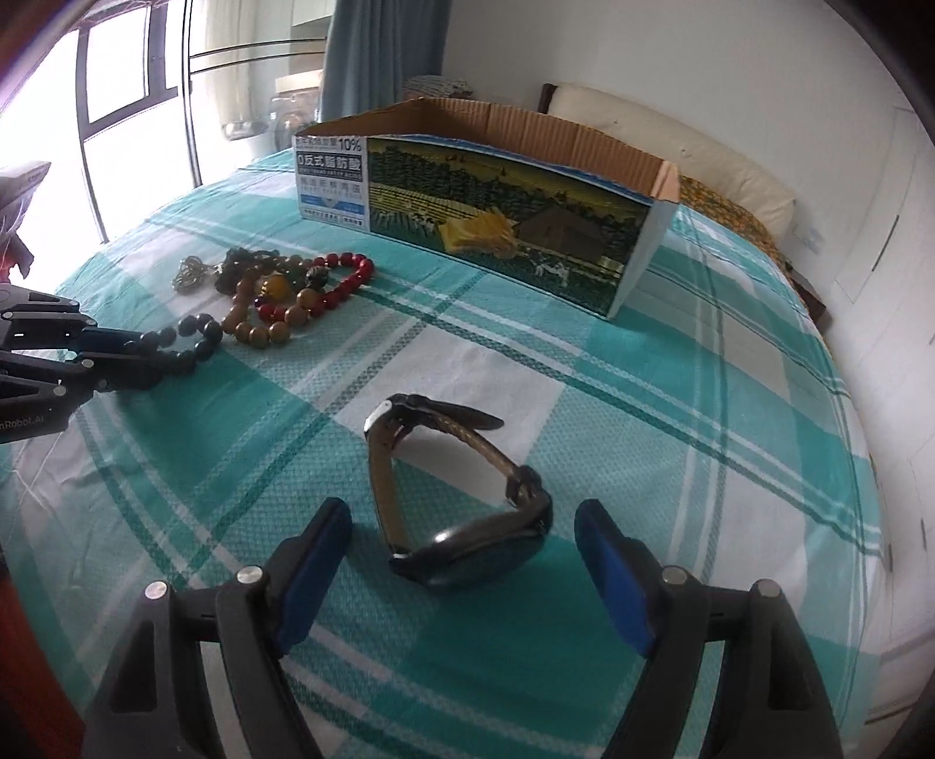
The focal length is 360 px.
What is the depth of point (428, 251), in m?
0.230
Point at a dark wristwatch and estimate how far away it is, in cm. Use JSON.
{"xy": [467, 525], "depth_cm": 8.4}
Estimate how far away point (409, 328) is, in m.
0.177
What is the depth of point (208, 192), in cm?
31.9
